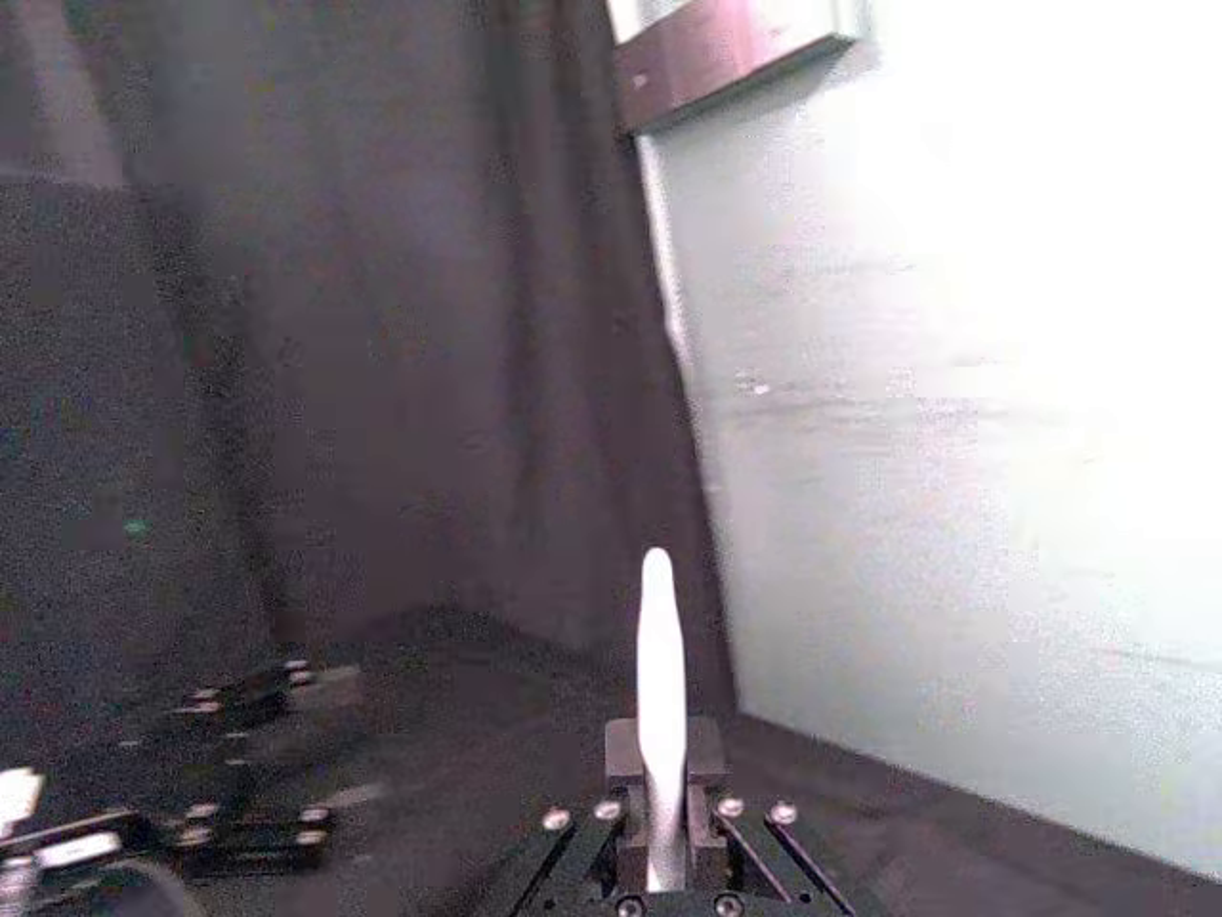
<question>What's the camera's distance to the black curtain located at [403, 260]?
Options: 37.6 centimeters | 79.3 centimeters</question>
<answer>79.3 centimeters</answer>
